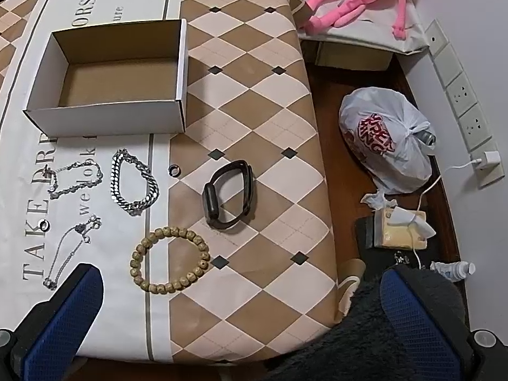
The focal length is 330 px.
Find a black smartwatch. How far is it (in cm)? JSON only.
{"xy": [209, 195], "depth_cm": 33.9}
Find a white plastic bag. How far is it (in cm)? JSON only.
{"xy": [380, 122], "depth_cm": 71.3}
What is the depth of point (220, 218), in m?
0.354
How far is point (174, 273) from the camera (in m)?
0.330
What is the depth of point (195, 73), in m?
0.419
